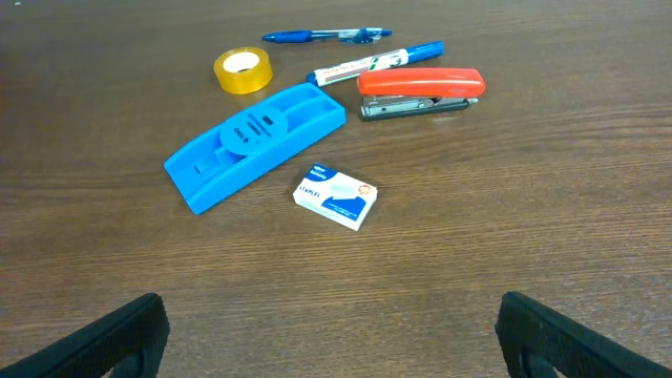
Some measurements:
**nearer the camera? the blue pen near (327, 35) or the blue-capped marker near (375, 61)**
Of the blue pen near (327, 35) and the blue-capped marker near (375, 61), the camera is closer to the blue-capped marker.

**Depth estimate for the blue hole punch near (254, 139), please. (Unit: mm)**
The blue hole punch near (254, 139) sits 259 mm from the camera.

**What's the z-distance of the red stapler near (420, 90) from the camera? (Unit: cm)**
Seen from the camera, the red stapler near (420, 90) lies at a depth of 27.3 cm.

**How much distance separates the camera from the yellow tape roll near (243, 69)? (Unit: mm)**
Relative to the camera, the yellow tape roll near (243, 69) sits at a depth of 338 mm.

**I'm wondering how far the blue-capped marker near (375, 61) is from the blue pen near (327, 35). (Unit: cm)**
Measured in 3D, the distance from the blue pen near (327, 35) to the blue-capped marker near (375, 61) is 8.3 cm.

